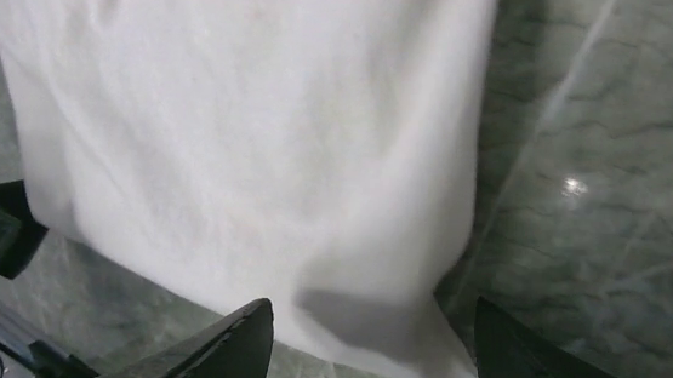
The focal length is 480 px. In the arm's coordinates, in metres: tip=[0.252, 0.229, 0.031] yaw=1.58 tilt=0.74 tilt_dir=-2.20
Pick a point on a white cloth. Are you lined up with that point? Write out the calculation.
White cloth: at (249, 131)
Where the gripper would land, going straight down: (372, 312)
Offset right in the picture ≈ -0.044 m
Offset up in the picture ≈ 0.051 m
Picture right, in the arm's axes = (cos(yaw), sin(yaw)) = (cos(1.58), sin(1.58)) = (-0.009, 1.000)
Picture up, in the arm's axes = (-sin(yaw), cos(yaw)) = (-1.000, -0.009)
Move = offset right × picture right + offset up × picture up = -0.044 × (-0.009, 1.000) + 0.051 × (-1.000, -0.009) = (-0.051, -0.044) m
New position = tip + move = (0.252, 0.229) + (-0.051, -0.044) = (0.201, 0.185) m
Distance to move = √((-0.051)² + (-0.044)²) = 0.067 m
Lined up (within 0.02 m)? 0.067 ≥ 0.02, so no
